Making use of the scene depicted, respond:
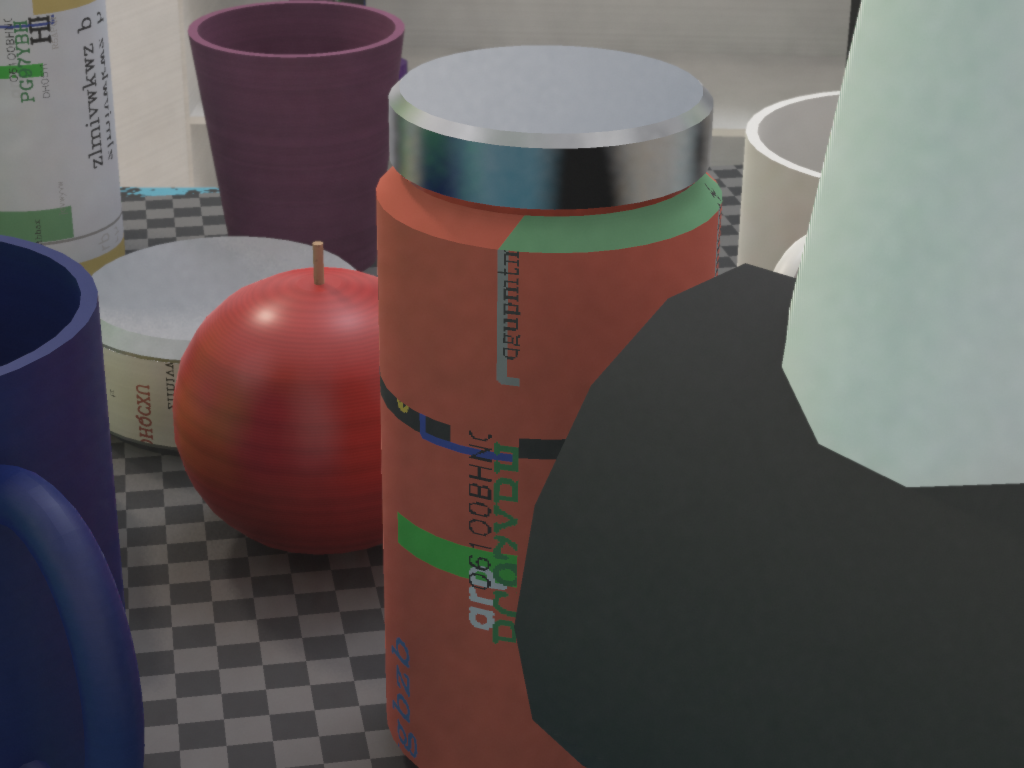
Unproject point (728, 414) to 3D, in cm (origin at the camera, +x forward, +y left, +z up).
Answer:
(26.2, -2.9, -0.4)

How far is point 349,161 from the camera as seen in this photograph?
24.69 inches

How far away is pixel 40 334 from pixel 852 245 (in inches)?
7.49

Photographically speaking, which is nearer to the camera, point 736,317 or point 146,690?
point 736,317

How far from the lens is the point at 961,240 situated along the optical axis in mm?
238

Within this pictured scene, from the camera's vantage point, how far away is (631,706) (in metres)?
0.267

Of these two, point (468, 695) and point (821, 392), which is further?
point (468, 695)

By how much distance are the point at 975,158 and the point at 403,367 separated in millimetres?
149

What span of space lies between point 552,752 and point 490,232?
108mm

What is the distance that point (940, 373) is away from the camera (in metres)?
0.241

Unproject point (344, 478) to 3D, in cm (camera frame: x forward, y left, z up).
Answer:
(45.1, 3.9, -2.2)

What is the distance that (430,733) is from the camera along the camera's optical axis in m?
0.391

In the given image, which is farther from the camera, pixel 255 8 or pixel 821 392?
pixel 255 8

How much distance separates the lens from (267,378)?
17.65 inches

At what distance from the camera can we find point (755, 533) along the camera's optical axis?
253 millimetres

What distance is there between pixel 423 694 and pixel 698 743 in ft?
0.444

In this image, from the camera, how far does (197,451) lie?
0.461 m
